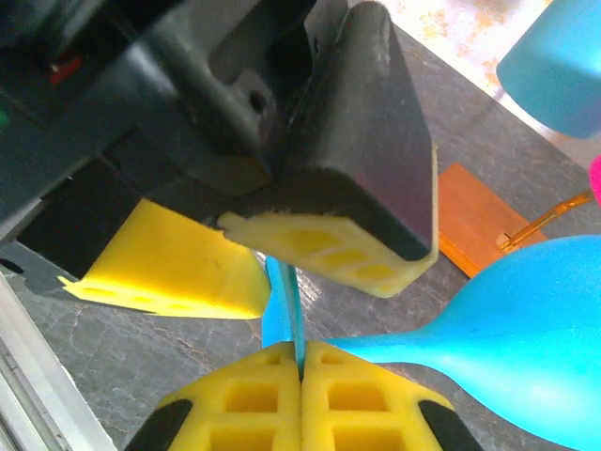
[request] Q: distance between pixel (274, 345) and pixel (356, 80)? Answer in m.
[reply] Roughly 0.061 m in a straight line.
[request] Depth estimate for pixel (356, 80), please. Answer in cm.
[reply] Close to 5.8 cm.
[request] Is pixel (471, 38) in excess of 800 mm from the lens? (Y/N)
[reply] N.
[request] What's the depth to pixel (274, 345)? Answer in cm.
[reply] Maybe 8.7 cm.
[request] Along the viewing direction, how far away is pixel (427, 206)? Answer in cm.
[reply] That's 6.8 cm.
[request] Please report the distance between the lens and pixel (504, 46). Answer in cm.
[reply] 59.3 cm from the camera.
